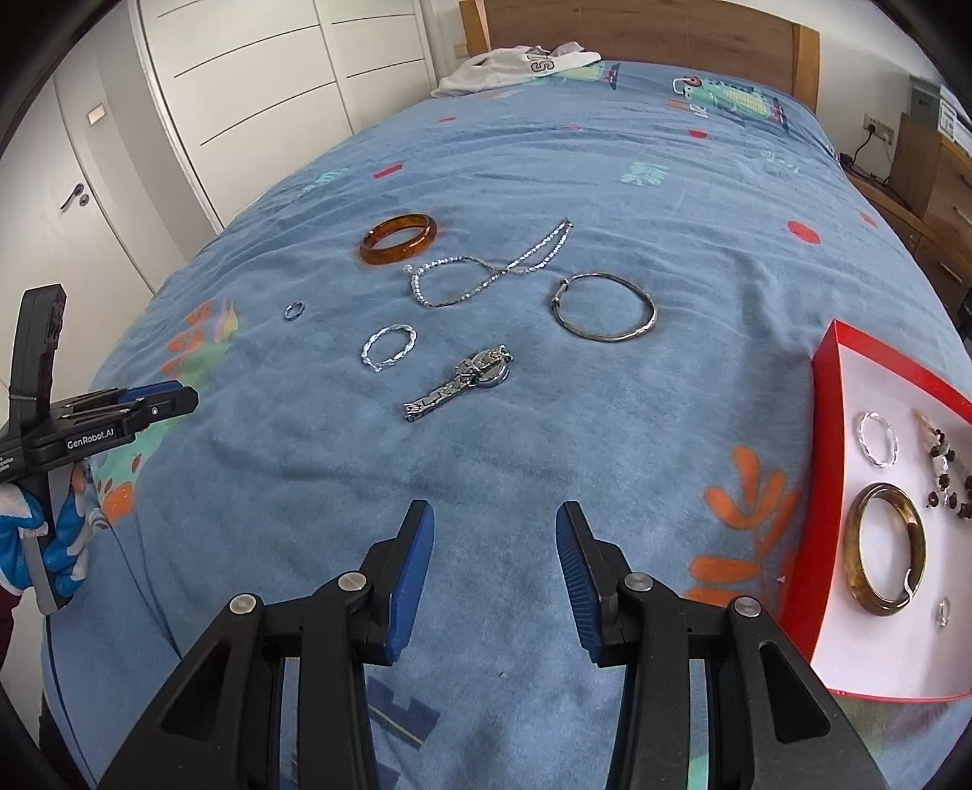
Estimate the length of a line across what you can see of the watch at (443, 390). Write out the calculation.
Actual span ≈ 6.8 cm
Edge pixels: (405, 410), (512, 356)
Span in the image = sqrt((512 - 405)^2 + (410 - 356)^2) = 120 px
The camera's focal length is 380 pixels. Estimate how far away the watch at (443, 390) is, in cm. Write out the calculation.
Depth = focal length * actual span / span in the image = 380 * 6.8 / 120 = 21.5 cm
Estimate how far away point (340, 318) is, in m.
0.269
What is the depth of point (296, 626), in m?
0.063
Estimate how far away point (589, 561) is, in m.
0.083
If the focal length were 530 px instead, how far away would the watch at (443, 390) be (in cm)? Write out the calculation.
Depth = focal length * actual span / span in the image = 530 * 6.8 / 120 = 30.0 cm
